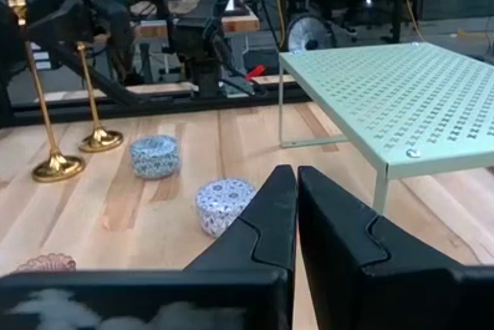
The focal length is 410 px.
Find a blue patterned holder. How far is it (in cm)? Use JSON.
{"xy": [154, 150], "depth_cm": 51.2}
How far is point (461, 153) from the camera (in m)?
0.27
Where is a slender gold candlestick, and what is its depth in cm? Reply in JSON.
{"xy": [105, 140], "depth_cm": 62.5}
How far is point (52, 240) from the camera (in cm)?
41.1
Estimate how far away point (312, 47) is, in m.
3.58
